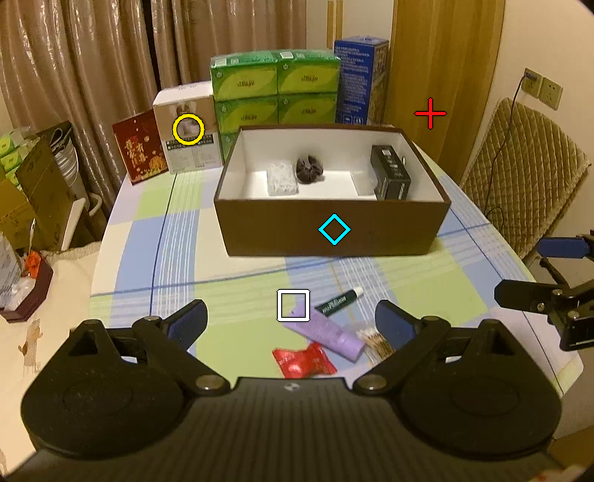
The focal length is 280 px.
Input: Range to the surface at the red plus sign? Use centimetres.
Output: Roughly 80.1 centimetres.
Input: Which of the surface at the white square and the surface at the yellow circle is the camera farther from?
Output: The surface at the yellow circle.
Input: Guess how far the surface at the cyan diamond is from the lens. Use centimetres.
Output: Roughly 39.6 centimetres.
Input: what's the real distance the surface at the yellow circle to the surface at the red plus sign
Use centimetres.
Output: Roughly 77.4 centimetres.
